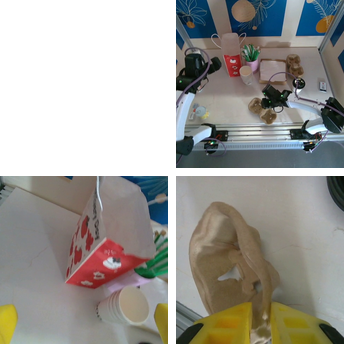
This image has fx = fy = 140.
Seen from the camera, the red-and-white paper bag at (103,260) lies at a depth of 293 millimetres.
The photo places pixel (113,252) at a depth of 265 millimetres.
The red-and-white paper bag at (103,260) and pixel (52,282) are 211 millimetres apart.
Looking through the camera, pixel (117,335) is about 434 millimetres away.
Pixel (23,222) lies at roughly 490 millimetres from the camera.
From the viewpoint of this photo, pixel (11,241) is 442 millimetres away.
